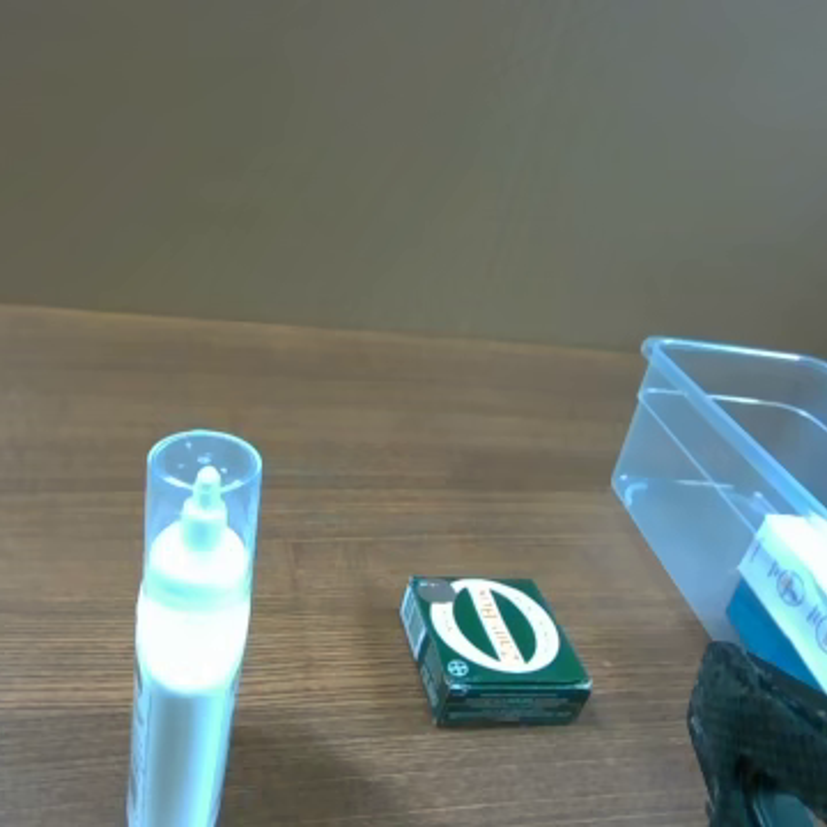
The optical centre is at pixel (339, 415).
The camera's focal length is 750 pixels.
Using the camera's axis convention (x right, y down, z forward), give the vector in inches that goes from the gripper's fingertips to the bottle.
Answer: (-1.5, 0.9, 3.3)
